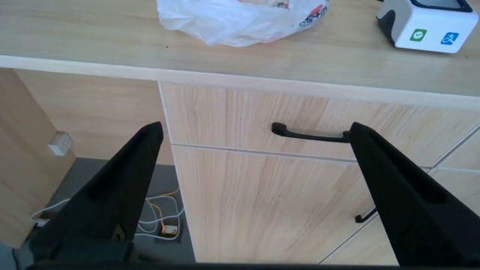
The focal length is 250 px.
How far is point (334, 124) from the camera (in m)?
0.348
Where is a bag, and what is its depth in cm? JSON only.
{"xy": [232, 22], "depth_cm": 28.5}
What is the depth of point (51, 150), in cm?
110.6
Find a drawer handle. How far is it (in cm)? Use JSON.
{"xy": [280, 130], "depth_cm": 35.0}
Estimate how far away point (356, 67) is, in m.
0.310
